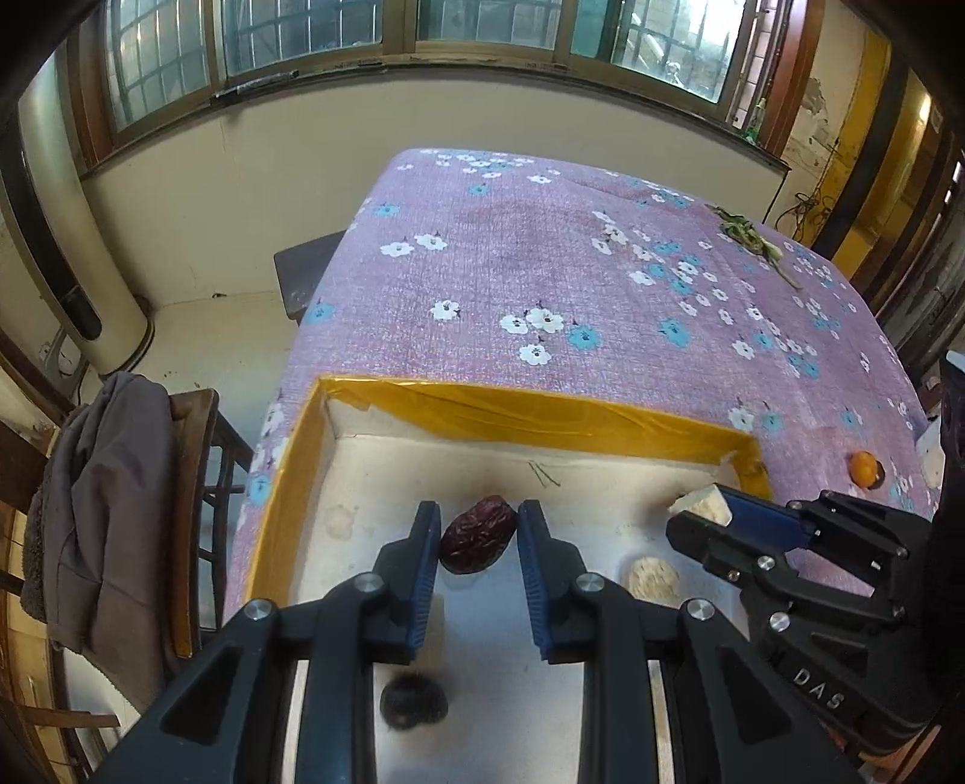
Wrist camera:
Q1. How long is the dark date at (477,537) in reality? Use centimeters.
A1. Around 3.0 cm

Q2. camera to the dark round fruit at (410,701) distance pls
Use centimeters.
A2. Around 10.4 cm

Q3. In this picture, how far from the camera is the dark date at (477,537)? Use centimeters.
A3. Around 11.6 cm

